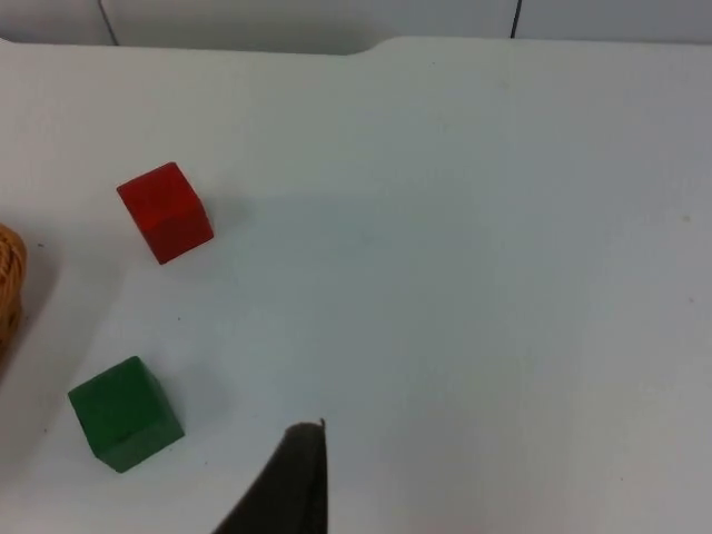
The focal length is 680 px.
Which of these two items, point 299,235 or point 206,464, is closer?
point 206,464

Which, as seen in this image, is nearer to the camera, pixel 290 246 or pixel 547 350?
pixel 547 350

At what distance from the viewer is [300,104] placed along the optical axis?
24.47 inches

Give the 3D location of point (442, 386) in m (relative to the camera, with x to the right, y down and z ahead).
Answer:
(0.063, 0.072, 0.487)

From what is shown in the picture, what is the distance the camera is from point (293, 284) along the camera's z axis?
53.0 centimetres

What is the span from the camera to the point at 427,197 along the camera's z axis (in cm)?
56.8

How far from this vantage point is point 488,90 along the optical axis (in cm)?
62.4

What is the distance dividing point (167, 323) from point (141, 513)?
0.14 m

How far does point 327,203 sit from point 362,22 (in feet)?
0.68

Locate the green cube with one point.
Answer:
(125, 413)

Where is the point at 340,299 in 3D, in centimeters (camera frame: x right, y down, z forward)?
(-1.1, 1.1, 52.3)

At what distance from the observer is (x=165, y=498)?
454 millimetres

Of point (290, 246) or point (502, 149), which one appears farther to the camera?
point (502, 149)

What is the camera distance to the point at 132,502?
45.3cm

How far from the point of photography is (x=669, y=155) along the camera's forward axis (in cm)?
58.4

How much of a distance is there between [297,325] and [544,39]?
377mm

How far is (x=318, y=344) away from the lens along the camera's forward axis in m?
0.51
